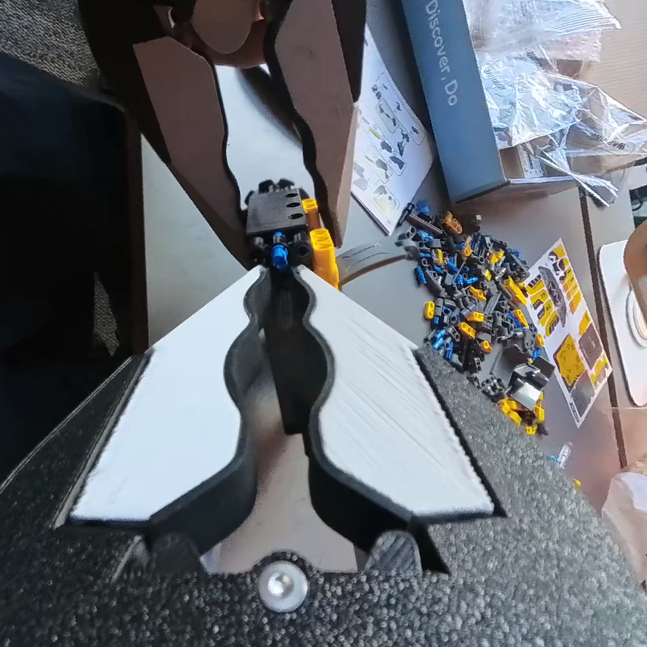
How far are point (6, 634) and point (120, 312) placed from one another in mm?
486

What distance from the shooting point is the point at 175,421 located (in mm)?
77

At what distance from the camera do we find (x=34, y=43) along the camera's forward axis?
2.634ft

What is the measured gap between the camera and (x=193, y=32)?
162mm

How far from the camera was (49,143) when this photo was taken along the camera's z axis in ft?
0.973

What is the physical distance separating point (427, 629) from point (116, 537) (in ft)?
0.139

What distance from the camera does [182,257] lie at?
0.831 ft

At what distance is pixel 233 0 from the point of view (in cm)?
15.4

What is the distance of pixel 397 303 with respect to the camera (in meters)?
0.366

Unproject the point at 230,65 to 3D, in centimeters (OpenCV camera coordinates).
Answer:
(-4.5, -12.2, 19.4)

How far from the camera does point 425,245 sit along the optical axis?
39.2cm

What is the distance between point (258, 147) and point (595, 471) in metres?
0.530

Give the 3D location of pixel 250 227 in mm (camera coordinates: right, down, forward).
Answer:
(-30, -38, 165)

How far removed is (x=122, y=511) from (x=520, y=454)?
6.6 cm

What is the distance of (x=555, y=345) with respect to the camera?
517mm

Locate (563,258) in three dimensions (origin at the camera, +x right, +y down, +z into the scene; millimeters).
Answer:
(290, -82, 554)
